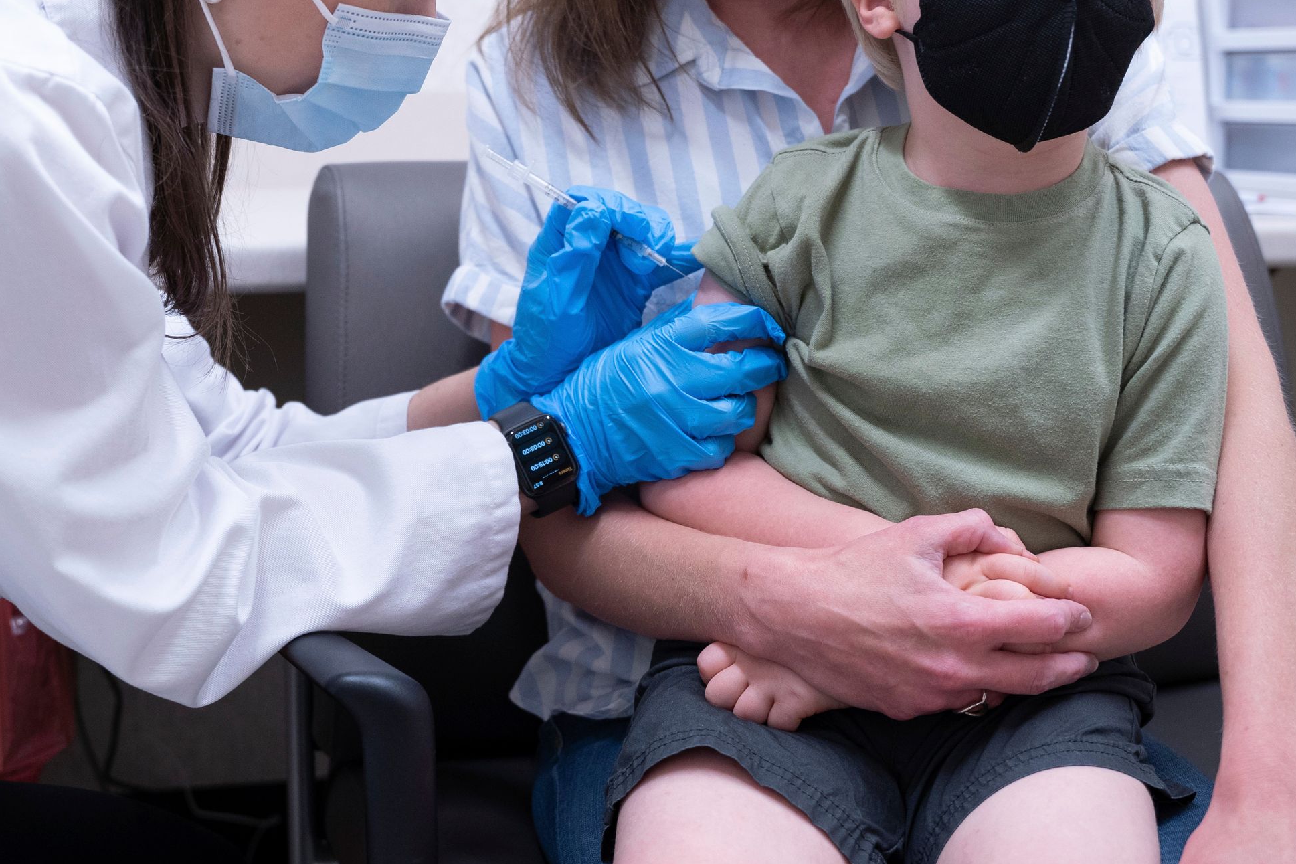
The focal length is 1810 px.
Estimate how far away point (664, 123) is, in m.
1.016
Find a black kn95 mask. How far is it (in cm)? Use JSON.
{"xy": [1028, 27], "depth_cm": 81.4}
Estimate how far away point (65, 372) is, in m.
0.744
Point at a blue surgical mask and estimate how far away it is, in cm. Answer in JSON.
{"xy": [342, 73], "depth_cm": 91.1}
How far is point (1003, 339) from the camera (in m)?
0.854
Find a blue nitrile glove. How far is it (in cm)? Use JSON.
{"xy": [663, 397], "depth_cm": 87.7}
